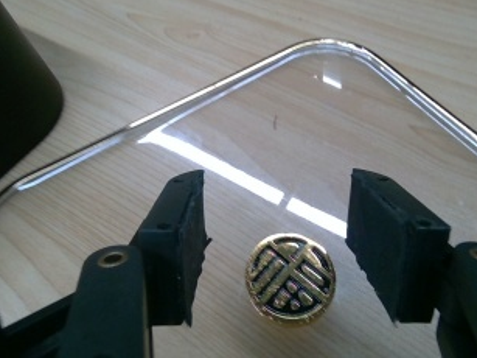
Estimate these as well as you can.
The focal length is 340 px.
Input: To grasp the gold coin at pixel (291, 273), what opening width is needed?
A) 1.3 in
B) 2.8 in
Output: A)
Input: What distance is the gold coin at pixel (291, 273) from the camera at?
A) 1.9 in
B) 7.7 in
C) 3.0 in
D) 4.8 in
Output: D)
